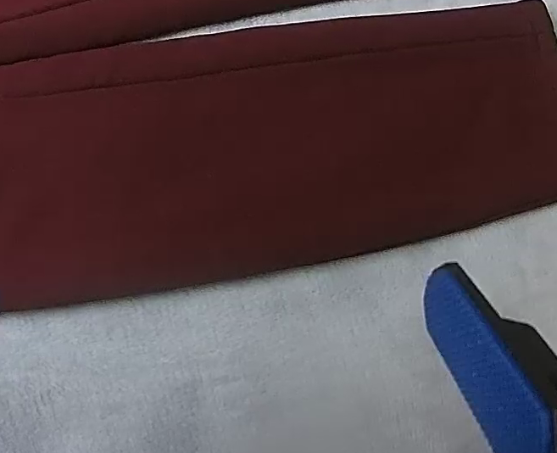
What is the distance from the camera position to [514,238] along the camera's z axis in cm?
26.5

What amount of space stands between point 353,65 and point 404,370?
170 millimetres

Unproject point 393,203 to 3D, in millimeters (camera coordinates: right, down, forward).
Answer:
(60, -11, 266)

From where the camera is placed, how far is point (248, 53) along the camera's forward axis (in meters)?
0.29

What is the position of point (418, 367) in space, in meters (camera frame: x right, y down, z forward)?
(0.070, 0.072, 0.248)

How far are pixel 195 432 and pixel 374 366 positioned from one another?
9.1 cm

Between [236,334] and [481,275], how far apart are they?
128mm

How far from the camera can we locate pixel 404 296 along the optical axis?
25.8 centimetres

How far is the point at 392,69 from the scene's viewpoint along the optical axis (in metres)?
0.29

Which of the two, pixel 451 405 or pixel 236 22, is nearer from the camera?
pixel 451 405

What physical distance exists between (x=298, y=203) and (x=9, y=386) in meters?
0.18

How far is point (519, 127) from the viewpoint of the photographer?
11.03 inches

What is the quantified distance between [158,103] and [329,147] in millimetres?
98

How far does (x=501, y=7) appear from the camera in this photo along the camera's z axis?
12.06 inches

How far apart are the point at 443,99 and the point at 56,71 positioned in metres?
0.23

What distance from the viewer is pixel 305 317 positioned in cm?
25.4

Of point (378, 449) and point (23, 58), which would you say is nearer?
point (378, 449)

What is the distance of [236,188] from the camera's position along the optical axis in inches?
10.46

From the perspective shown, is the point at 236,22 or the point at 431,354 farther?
the point at 236,22

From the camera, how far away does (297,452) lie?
0.777 feet

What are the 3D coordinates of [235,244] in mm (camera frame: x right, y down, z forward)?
(-21, 9, 258)
